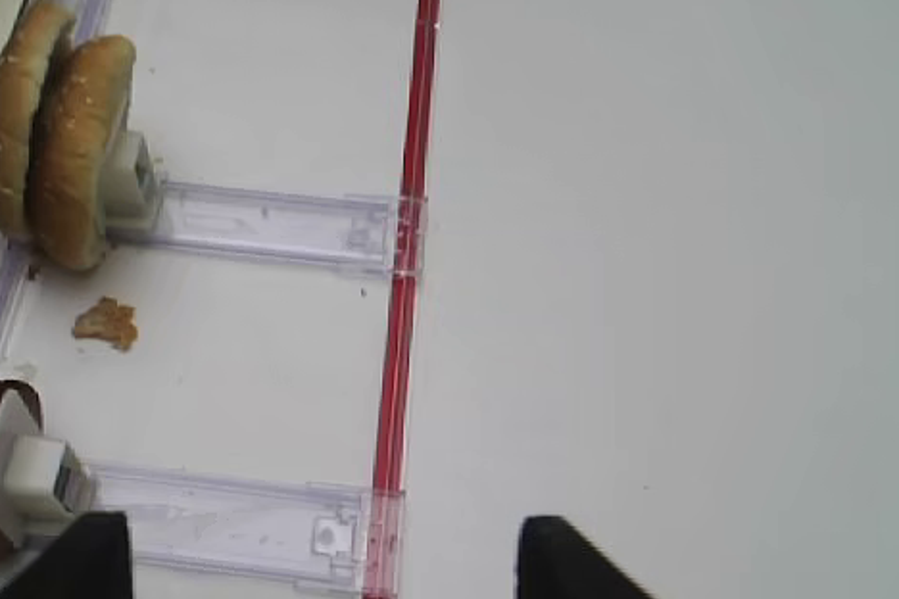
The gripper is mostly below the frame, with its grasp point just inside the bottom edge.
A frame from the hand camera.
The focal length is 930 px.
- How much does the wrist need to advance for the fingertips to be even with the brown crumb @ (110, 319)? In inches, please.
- 10.2 in.
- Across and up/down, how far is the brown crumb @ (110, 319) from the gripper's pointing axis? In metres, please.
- 0.086 m left, 0.063 m down.
